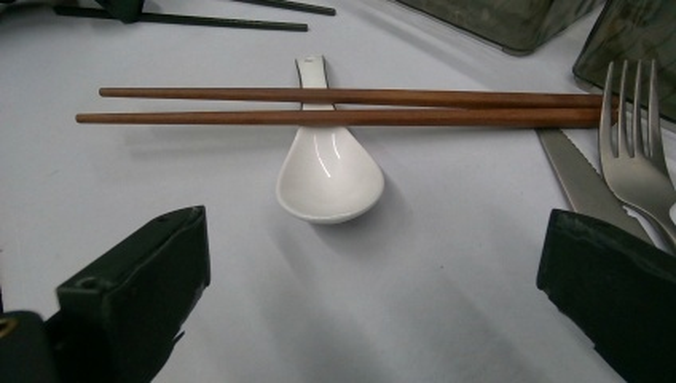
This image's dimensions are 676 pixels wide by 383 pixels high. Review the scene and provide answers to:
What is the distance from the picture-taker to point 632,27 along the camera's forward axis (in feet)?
0.473

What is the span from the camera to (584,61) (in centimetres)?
16.6

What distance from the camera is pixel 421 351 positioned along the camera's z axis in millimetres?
111

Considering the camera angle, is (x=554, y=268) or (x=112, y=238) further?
(x=112, y=238)

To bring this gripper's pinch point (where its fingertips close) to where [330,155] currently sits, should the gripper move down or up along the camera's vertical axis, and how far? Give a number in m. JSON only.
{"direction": "up", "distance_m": 0.022}

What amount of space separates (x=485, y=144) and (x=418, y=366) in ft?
0.329

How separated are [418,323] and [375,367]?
0.067ft

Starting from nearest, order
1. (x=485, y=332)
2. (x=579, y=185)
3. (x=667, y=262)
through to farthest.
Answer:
(x=667, y=262) < (x=485, y=332) < (x=579, y=185)

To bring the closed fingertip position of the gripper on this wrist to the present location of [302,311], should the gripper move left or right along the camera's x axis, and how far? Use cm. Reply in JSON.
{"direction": "left", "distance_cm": 2.1}

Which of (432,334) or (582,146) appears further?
(582,146)

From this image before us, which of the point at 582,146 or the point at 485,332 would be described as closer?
the point at 485,332

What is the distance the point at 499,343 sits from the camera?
0.110 meters

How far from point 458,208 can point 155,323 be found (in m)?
0.115

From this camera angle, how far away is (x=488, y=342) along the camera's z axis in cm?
11.0

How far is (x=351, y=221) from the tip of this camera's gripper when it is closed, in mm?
32

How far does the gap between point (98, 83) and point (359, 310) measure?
0.758 feet

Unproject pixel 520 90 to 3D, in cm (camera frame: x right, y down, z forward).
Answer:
(9.3, -5.2, 17.6)

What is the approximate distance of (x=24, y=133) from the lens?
208mm

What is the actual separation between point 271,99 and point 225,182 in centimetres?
4.5

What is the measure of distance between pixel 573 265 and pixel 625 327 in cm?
1.4

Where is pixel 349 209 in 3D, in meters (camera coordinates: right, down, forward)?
(0.004, 0.006, 0.121)

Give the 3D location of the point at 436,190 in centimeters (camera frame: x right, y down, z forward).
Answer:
(4.2, 0.0, 14.7)

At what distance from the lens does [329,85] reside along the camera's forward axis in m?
0.198

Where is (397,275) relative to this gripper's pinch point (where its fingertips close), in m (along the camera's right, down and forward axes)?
(0.013, 0.024, 0.015)

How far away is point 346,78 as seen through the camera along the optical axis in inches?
7.84

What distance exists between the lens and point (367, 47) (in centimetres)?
21.6

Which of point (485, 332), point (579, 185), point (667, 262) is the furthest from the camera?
point (579, 185)
